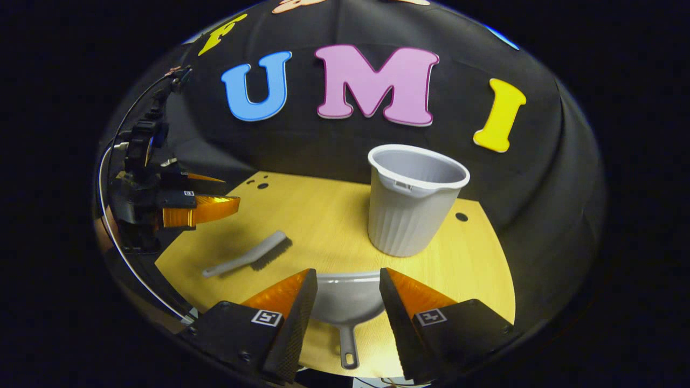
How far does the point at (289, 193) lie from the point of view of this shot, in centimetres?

62.9 cm

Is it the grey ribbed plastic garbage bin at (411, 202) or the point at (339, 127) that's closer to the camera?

the grey ribbed plastic garbage bin at (411, 202)

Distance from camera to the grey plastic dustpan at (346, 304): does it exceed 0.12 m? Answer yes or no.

yes

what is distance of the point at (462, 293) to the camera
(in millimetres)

278 mm

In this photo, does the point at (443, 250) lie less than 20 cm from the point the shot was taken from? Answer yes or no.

no

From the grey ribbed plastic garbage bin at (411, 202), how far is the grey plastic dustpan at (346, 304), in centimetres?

25.3 cm

